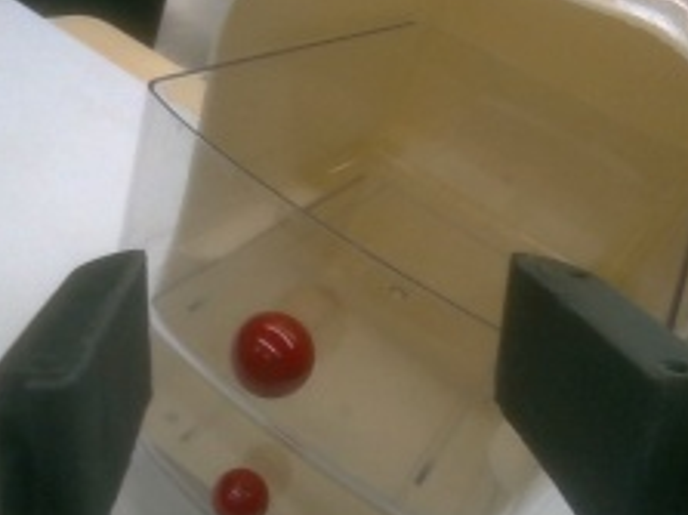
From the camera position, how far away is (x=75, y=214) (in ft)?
1.184

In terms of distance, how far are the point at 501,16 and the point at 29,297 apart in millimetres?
239

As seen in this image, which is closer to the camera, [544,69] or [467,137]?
[544,69]

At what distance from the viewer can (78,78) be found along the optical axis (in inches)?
19.07

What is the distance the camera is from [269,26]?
0.180 m

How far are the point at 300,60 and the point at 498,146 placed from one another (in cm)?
12.6

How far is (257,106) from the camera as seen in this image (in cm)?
19.8

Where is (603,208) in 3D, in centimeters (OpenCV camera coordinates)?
(10.6, -2.0, 29.1)

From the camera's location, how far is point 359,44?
9.34 inches

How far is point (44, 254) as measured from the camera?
12.90 inches

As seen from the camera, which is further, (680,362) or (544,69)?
(544,69)

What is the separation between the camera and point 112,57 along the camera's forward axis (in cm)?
57.2

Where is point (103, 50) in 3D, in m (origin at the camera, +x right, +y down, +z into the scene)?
(-0.215, -0.185, 0.577)

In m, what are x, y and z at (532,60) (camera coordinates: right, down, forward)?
(0.074, -0.078, 0.276)

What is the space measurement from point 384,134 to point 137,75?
328 millimetres

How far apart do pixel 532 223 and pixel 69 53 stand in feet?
1.278

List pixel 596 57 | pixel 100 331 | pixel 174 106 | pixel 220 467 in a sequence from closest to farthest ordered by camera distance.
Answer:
1. pixel 100 331
2. pixel 174 106
3. pixel 220 467
4. pixel 596 57

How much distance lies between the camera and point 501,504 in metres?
0.173

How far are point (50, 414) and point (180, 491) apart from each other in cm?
20.8

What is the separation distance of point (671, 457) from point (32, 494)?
6.6 cm

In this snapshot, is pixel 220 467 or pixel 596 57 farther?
pixel 596 57

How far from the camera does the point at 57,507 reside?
66mm

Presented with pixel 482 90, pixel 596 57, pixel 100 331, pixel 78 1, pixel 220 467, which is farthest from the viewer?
pixel 78 1
